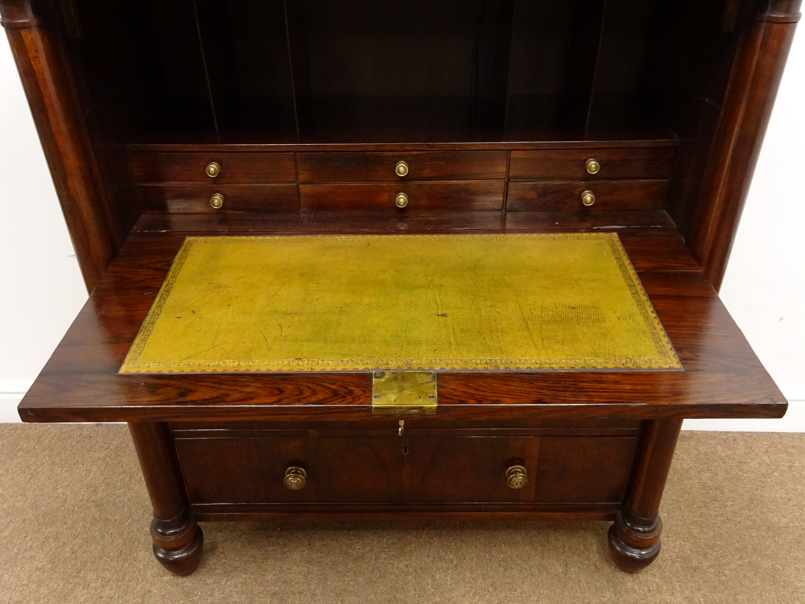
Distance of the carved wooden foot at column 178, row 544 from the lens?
1.50 m
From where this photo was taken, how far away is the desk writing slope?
1.29 m
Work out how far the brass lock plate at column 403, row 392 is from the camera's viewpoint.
1.16 m
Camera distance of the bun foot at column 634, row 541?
1.49 m
